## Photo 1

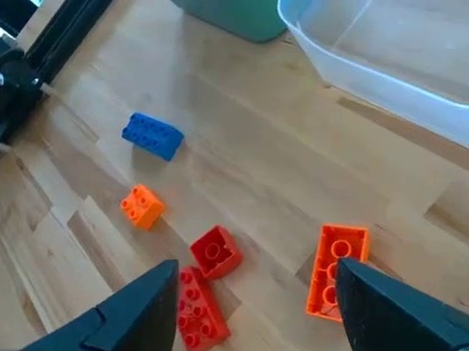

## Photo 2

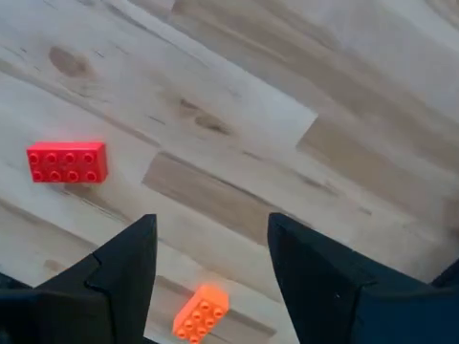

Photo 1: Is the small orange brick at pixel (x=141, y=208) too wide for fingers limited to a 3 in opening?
No
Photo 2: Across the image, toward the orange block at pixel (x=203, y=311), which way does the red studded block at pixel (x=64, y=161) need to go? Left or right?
Right
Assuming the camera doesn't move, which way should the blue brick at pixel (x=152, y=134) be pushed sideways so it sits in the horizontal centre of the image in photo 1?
Right
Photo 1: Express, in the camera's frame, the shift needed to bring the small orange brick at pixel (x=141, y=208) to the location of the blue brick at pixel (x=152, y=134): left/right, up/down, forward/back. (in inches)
Right by 0.2 in, up by 3.0 in and forward by 1.0 in
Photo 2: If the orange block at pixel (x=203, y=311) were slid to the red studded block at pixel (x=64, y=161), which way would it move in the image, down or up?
Up
